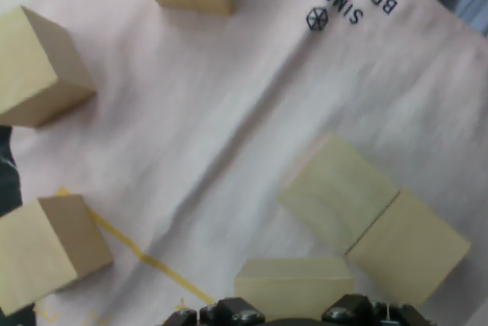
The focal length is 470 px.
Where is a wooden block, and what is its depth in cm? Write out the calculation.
Position in the image: (39, 249)
Edges: (18, 208), (58, 288)
Size in pixels = sqrt((58 - 18)**2 + (288 - 208)**2) = 89 px
True size ~ 6.0 cm
Depth = focal length * true size / size in pixels = 470 * 6.0 / 89 = 31.7 cm
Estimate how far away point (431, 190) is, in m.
0.368
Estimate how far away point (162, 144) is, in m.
0.373
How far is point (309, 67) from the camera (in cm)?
36.9
